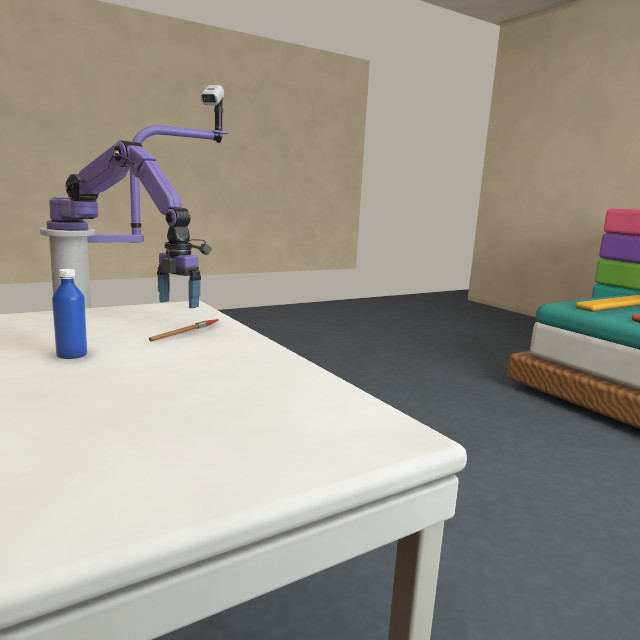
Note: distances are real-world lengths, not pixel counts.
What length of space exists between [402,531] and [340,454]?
0.509ft

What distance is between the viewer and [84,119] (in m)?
5.73

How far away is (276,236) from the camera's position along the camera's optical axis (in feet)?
24.00

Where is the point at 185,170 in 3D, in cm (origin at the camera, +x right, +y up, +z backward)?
(-163.1, 181.3, -644.0)

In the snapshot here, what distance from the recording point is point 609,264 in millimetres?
3685

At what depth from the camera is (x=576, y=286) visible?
5.02m

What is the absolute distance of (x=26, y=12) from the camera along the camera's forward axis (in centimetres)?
524.9

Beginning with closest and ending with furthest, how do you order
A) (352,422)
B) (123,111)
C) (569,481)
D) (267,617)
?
(352,422) → (267,617) → (569,481) → (123,111)

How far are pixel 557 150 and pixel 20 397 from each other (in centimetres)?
525.3

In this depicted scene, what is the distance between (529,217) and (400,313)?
164.4 centimetres

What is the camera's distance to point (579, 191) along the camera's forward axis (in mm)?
4910

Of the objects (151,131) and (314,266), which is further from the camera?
(314,266)

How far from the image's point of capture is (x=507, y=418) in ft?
9.45

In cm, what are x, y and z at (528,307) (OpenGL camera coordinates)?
(214.9, 12.9, -547.5)

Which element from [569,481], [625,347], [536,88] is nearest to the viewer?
[569,481]

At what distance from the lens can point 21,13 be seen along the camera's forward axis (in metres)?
5.23

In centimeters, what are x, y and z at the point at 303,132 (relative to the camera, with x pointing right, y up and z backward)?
(-22.3, 253.4, -717.8)

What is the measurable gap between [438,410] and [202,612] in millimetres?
2419

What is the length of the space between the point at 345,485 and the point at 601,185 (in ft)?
16.08

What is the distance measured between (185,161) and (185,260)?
552.4 cm

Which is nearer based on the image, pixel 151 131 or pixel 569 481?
pixel 151 131

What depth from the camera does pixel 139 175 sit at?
4.619 feet

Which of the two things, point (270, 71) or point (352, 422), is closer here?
point (352, 422)
